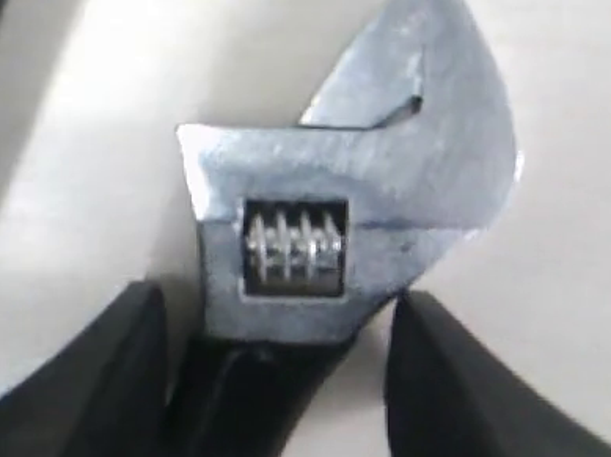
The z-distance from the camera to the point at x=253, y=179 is 0.107 m.
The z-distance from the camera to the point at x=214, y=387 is 0.112 m.
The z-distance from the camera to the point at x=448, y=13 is 0.108 m.
